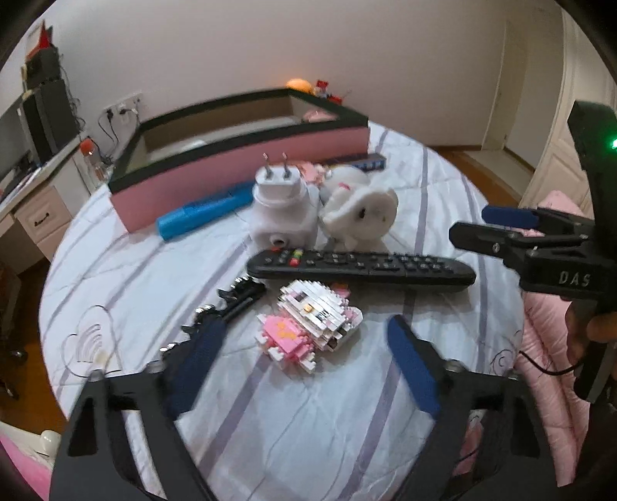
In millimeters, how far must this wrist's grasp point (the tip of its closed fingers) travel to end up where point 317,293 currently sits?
18

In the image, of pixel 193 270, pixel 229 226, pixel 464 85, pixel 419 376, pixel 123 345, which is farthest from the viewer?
pixel 464 85

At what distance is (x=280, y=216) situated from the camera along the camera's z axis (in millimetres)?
152

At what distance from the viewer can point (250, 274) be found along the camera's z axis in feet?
0.440

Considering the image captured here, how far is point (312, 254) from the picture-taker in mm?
148

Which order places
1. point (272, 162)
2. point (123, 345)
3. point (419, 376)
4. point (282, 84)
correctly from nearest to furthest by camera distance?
point (419, 376)
point (123, 345)
point (272, 162)
point (282, 84)

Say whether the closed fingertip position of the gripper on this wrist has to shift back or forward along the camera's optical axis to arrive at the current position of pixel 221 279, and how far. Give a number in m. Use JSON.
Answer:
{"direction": "forward", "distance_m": 0.024}

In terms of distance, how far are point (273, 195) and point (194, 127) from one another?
307mm

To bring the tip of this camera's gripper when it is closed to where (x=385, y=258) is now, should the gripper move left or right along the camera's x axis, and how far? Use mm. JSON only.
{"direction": "right", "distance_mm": 52}

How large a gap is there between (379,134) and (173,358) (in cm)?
38.5

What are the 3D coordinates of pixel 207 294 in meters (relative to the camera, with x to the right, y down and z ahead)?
(-0.063, 0.027, 0.146)

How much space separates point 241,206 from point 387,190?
0.128m

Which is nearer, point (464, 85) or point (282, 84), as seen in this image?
point (282, 84)

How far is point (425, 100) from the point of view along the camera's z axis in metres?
1.513

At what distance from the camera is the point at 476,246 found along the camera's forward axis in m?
0.116

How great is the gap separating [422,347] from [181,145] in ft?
1.311

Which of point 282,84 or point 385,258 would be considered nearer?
point 385,258

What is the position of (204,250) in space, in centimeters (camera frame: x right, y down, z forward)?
(-7.6, -0.2, 17.2)

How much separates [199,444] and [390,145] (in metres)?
0.381

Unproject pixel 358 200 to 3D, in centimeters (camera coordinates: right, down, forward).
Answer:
(3.5, -3.3, 14.4)

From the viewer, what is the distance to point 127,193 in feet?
0.546

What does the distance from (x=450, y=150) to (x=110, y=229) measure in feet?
9.329

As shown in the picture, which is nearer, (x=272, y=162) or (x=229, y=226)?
(x=229, y=226)

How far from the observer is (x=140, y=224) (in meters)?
0.191

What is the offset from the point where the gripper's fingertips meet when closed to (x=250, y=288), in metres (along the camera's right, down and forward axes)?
(-0.032, -0.014, 0.011)

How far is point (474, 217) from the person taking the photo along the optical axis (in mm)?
196

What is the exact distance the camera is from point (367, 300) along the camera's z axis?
0.467 ft
